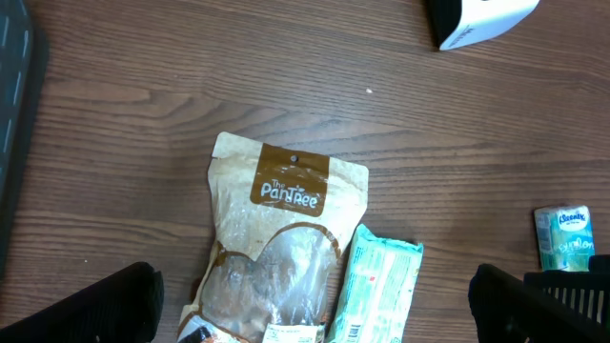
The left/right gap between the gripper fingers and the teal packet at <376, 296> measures 2.7in to the right.
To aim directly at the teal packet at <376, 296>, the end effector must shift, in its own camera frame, down.
